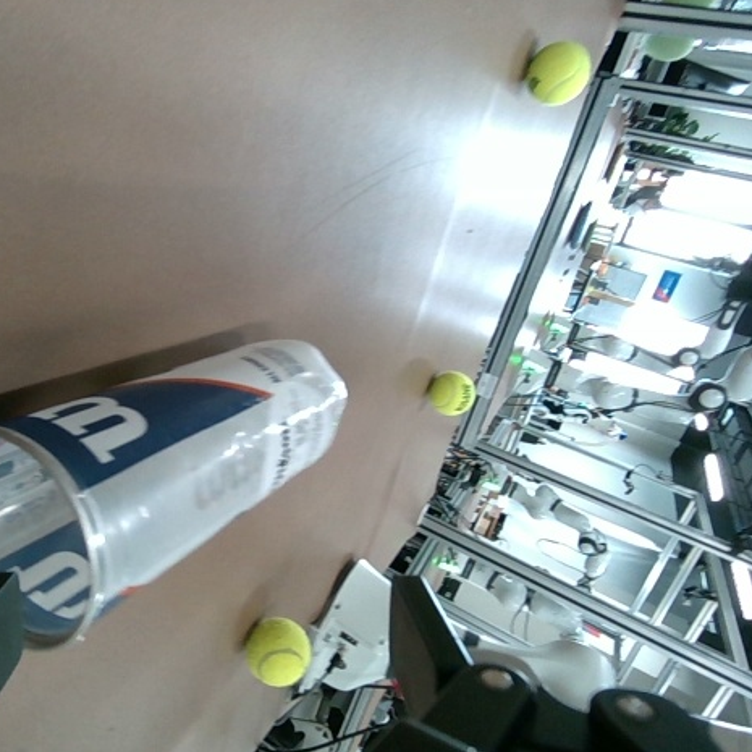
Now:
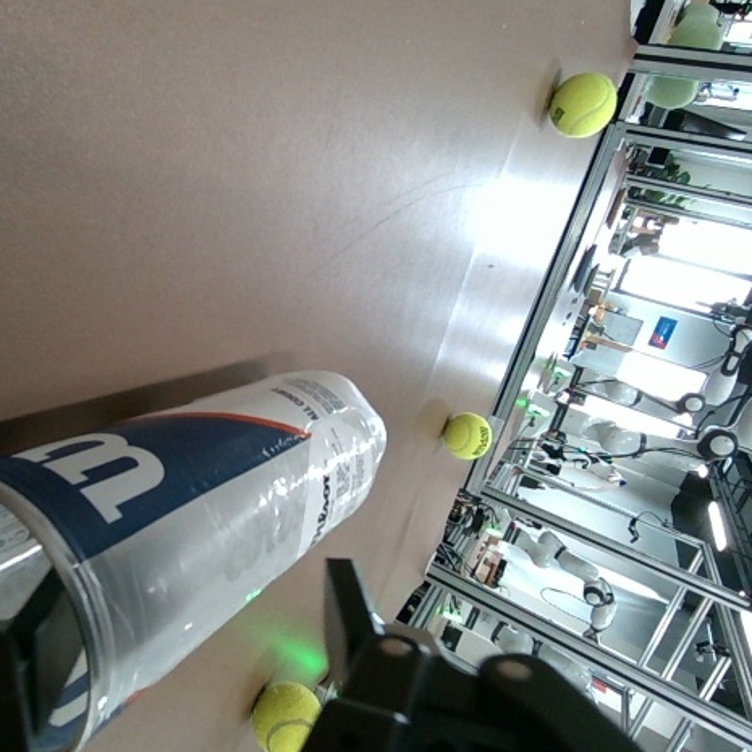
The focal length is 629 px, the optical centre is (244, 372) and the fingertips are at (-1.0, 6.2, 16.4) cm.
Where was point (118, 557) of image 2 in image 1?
[111, 488]
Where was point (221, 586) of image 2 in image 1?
[193, 513]
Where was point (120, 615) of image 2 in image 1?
[112, 531]
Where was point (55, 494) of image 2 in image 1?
[62, 442]
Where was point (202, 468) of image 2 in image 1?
[177, 422]
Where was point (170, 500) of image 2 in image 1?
[151, 447]
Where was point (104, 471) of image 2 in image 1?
[99, 425]
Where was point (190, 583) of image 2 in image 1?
[166, 509]
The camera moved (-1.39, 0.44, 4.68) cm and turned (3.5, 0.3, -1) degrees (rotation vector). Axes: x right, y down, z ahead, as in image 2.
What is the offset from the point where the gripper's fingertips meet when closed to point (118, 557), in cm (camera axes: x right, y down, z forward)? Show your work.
Same point in image 1: (111, 488)
Lens distortion: small
Without the rotation = (111, 488) rotated by (-3.5, -0.3, 1) degrees = (103, 526)
Shift in y = 526 - 557 = -31 px
Pixels from centre = 526 - 372 = 154 px
Depth = (focal length * move down - pixels from centre * move ahead) / shift = (629 * 0.44 - 154 * 4.68) / (-31) = (276.76 - 720.72) / (-31) = -443.96 / (-31) = 14.3 cm
Right of the camera = (x - centre x) * depth / focal length = (118 - 244) * 14.3 / 629 = -2.9 cm
Down from the camera = (y - centre y) * depth / focal length = (557 - 372) * 14.3 / 629 = 4.2 cm
Offset = (right, down, depth) - fingertips = (-2.9, 4.2, 14.3) - (-1.0, 6.2, 16.4) = (-1.9, -2.0, -2.1) cm
Between the fingers? no
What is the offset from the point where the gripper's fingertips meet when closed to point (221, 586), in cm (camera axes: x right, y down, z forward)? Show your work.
Same point in image 1: (193, 513)
Lens distortion: small
Without the rotation = (193, 513) rotated by (-3.5, -0.3, 1) degrees = (186, 553)
Shift in x = 186 - 221 = -35 px
Pixels from centre = 186 - 244 = -58 px
Depth = (focal length * move right - pixels from centre * move ahead) / shift = (629 * (-1.39) - (-58) * 4.68) / (-35) = (-874.31 - (-271.44)) / (-35) = -602.87 / (-35) = 17.2 cm
Right of the camera = (x - centre x) * depth / focal length = (221 - 244) * 17.2 / 629 = -0.6 cm
Down from the camera = (y - centre y) * depth / focal length = (586 - 372) * 17.2 / 629 = 5.9 cm
Offset = (right, down, depth) - fingertips = (-0.6, 5.9, 17.2) - (-1.0, 6.2, 16.4) = (0.4, -0.3, 0.8) cm
Between the fingers? maybe
